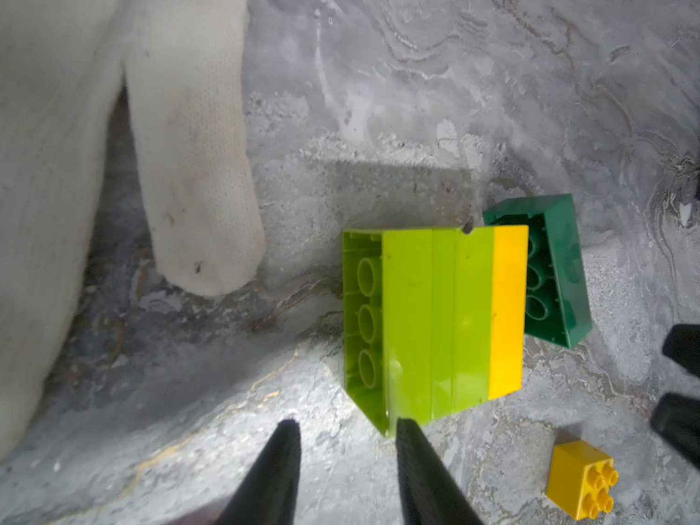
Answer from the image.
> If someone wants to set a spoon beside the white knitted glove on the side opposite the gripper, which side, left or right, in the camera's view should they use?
Left
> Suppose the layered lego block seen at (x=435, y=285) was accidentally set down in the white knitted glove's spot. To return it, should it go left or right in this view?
Right
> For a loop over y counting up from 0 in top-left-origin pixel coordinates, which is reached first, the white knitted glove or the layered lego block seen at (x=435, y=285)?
The white knitted glove
